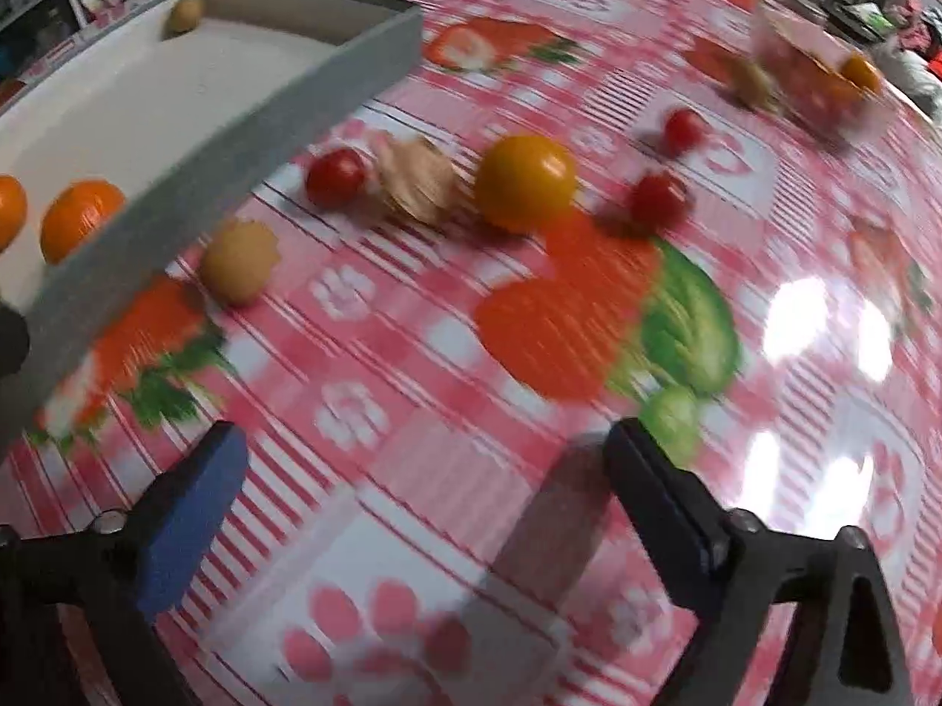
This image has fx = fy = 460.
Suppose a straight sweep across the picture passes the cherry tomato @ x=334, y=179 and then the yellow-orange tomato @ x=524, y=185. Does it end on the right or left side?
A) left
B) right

B) right

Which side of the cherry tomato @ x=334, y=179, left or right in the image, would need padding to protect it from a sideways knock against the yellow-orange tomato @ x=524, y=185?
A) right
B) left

A) right

